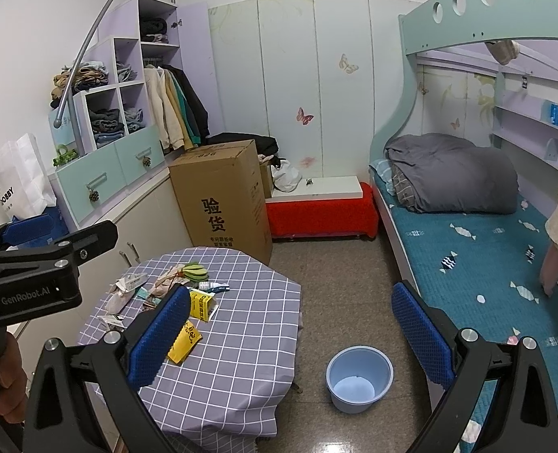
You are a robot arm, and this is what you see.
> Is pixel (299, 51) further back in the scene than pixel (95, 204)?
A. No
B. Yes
B
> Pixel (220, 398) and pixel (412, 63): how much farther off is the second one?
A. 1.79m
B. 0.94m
B
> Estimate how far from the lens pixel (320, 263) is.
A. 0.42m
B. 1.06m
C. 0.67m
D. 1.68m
D
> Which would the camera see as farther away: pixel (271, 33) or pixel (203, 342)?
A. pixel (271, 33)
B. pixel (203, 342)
A
